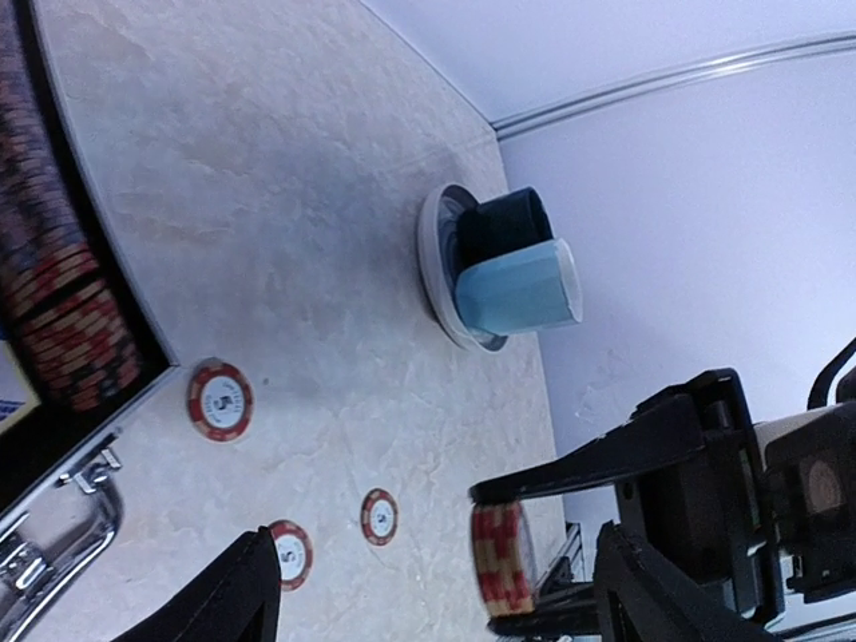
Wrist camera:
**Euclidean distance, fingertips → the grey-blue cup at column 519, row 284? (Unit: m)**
0.342

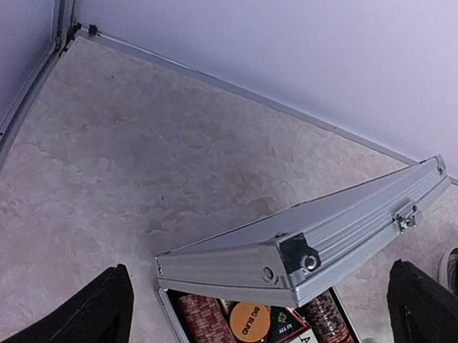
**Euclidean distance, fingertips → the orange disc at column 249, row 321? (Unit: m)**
0.248

